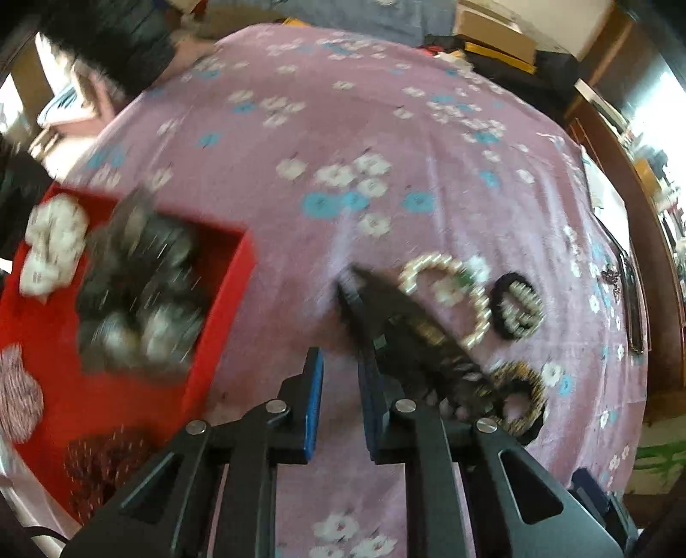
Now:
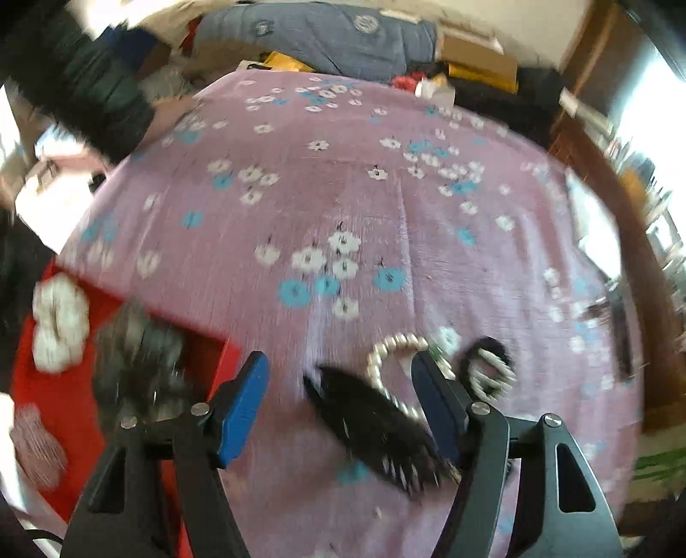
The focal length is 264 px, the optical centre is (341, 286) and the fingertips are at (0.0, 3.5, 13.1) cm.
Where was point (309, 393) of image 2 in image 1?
[337, 304]
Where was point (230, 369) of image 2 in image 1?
[245, 272]
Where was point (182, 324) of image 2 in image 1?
[193, 218]
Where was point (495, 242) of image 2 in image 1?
[517, 190]
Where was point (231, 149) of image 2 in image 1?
[252, 84]
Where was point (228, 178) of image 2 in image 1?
[249, 106]
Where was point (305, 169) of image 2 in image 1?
[331, 102]
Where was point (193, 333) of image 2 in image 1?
[205, 227]
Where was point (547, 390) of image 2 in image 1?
[569, 342]
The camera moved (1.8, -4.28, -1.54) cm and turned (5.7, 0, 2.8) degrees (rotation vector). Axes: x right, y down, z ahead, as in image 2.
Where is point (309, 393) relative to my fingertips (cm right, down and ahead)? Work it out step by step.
Match in image 1: (337, 304)
Lens distortion: too large to triangulate
Depth by eye ≈ 16.9 cm
Right of the camera ≈ -2.2 cm
Down from the camera ≈ 7.3 cm
Offset = (right, down, depth) − fingertips = (-2.2, 7.3, 16.9) − (0.0, 3.5, 13.1) = (-2.2, 3.8, 3.8) cm
Between the fingers? no
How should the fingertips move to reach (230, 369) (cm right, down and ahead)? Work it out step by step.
Match in image 1: (245, 272)
Lens distortion: too large to triangulate
Depth by eye ≈ 15.2 cm
Right of the camera ≈ -7.1 cm
Down from the camera ≈ 5.3 cm
Offset = (right, down, depth) − fingertips = (-7.1, 5.3, 15.2) − (0.0, 3.5, 13.1) = (-7.1, 1.8, 2.1) cm
Between the fingers? no
